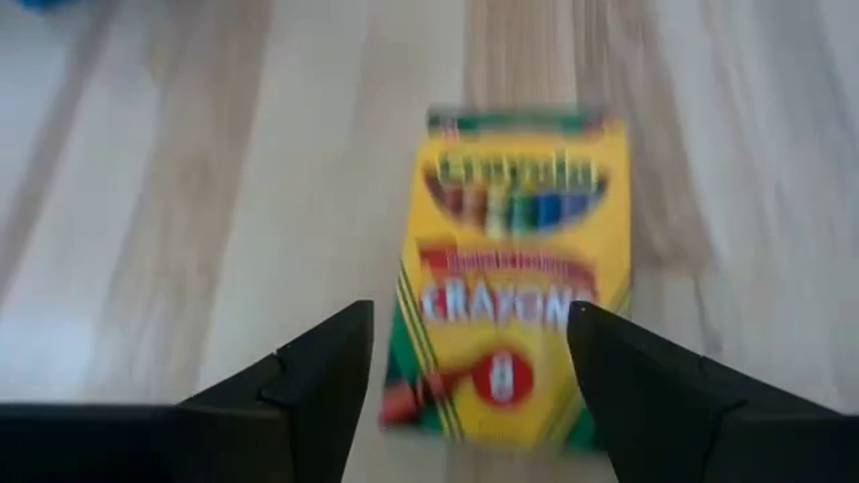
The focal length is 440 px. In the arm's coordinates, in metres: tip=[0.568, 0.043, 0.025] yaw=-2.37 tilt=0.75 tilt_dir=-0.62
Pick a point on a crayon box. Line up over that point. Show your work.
Crayon box: at (512, 275)
Going straight down, the gripper lands at: (473, 321)
Offset right in the picture ≈ 0.010 m
Offset up in the picture ≈ 0.012 m
Picture right, in the arm's axes = (cos(yaw), sin(yaw)) = (cos(-2.37), sin(-2.37)) = (-0.717, -0.697)
Picture up, in the arm's axes = (-sin(yaw), cos(yaw)) = (0.697, -0.717)
Move = offset right · picture right + offset up · picture up = 0.010 · (-0.717, -0.697) + 0.012 · (0.697, -0.717) = (0.001, -0.016) m
Target = tip + move = (0.568, 0.043) + (0.001, -0.016) = (0.569, 0.027) m
Distance to move = √(0.001² + (-0.016)²) = 0.016 m
Lined up to begin with (within 0.02 m)? 0.016 < 0.02, so yes
